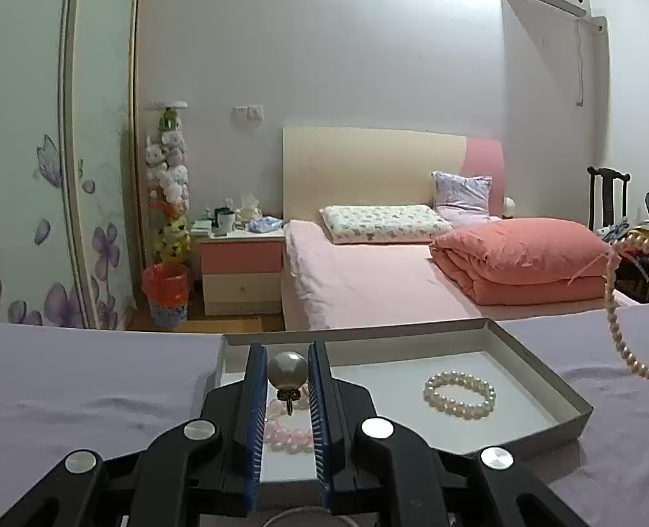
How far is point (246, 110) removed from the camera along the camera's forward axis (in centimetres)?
211.1

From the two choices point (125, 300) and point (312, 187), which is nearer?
point (125, 300)

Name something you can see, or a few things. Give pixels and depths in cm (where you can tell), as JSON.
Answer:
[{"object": "large pearl pendant", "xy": [287, 371], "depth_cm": 11.8}, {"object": "grey tray", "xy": [551, 374], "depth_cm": 34.0}, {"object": "lilac cloth", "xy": [36, 428], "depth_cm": 26.0}, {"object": "white pearl bracelet", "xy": [459, 394]}]

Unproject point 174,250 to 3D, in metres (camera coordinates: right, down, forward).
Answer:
(-0.827, -0.069, 2.048)

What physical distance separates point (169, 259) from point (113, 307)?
1.485 ft

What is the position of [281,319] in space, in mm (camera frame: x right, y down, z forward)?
(-226, 298, 2072)

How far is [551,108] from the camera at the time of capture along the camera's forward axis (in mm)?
2411

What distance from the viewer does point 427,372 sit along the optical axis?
0.41 m

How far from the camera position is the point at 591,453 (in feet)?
0.86

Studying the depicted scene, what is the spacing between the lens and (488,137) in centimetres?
239.4

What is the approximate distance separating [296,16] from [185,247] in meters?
1.52

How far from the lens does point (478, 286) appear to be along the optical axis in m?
1.33

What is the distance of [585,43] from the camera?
7.532 feet

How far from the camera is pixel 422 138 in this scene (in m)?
2.27

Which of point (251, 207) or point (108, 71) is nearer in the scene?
point (108, 71)

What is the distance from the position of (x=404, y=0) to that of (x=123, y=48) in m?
1.73

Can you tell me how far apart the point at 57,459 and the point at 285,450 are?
0.632 ft

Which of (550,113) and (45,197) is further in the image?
(550,113)
